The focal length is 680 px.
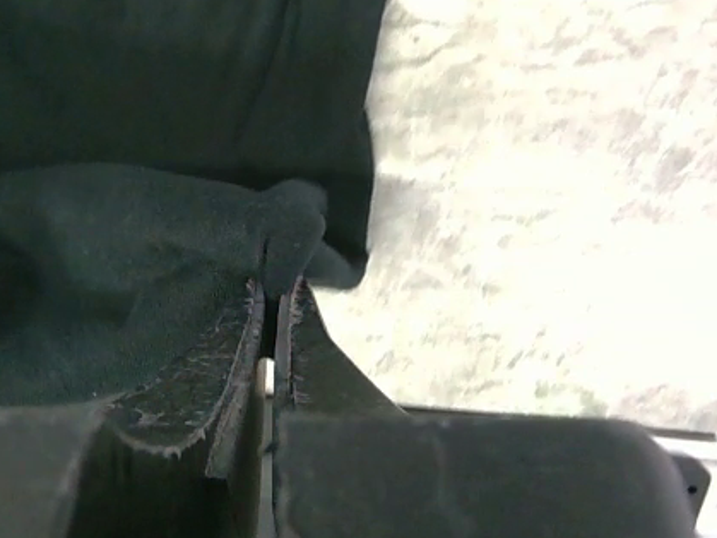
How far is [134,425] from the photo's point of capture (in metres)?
0.071

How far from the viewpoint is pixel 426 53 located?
1.022 feet

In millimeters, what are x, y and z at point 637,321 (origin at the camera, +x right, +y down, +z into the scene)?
(149, 27, 378)

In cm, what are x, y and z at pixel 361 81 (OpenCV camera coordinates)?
(0.1, -8.8, 31.0)

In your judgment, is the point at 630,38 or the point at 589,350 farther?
the point at 589,350

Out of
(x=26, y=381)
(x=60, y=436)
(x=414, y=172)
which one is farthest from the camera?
(x=414, y=172)

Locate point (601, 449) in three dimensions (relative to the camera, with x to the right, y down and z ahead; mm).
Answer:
(12, 9, 35)

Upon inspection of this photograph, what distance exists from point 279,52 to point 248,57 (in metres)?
0.015

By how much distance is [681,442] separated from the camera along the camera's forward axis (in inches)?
16.15

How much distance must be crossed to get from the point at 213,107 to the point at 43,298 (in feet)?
0.378

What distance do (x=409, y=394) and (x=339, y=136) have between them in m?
0.150

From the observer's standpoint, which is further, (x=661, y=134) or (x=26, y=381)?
(x=661, y=134)

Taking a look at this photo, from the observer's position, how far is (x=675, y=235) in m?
0.362

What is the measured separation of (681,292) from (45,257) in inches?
12.67

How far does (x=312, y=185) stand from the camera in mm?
320

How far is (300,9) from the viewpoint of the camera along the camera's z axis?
29.3 cm

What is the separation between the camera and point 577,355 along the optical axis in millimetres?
382

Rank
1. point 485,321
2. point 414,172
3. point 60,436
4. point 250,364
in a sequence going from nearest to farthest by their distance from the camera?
point 60,436
point 250,364
point 414,172
point 485,321

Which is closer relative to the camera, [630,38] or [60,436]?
[60,436]

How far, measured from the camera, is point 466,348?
37.3 cm

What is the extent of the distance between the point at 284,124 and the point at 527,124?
11.8 centimetres

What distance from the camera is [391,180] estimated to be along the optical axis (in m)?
0.333

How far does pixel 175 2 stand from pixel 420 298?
0.190 m
